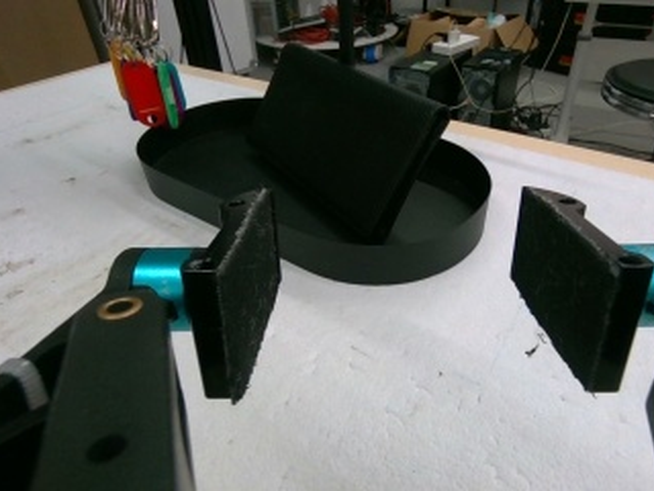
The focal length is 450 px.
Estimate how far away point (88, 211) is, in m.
0.336
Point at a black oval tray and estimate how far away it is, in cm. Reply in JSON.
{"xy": [338, 262], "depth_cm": 25.7}
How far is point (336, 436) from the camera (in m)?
0.189
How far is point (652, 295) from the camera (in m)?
0.078
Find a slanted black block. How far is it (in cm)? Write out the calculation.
Position in the image: (348, 131)
Opposite edges: (316, 202), (369, 76)
Apparent size = √((369 − 316)² + (202 − 76)²) = 137 px
True size ≈ 9.4 cm
Depth = focal length × true size / apparent size = 450 × 9.4 / 137 = 30.9 cm
